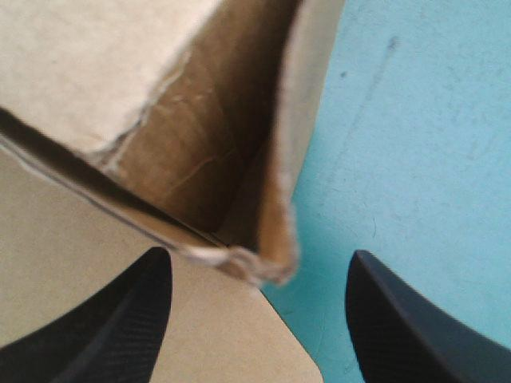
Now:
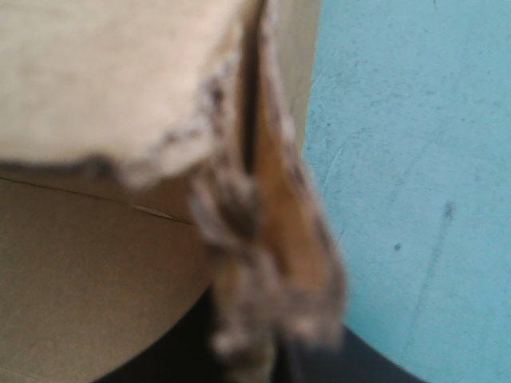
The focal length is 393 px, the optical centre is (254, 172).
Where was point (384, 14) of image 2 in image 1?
out of view
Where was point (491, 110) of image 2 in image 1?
out of view
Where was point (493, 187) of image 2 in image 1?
[423, 27]
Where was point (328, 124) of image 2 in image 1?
out of view
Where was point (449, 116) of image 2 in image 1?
out of view
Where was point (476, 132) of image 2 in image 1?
out of view
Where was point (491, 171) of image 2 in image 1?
[424, 14]
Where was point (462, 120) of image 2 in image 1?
out of view
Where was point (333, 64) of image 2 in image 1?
out of view
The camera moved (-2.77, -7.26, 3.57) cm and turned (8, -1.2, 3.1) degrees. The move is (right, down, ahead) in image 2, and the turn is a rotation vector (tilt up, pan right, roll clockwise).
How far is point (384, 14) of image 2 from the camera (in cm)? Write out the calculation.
In image 1: out of view, so can't triangulate
Depth by eye ≈ 27.4 cm
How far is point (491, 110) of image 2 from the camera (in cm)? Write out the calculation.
In image 1: out of view, so can't triangulate
Depth by eye ≈ 24.6 cm
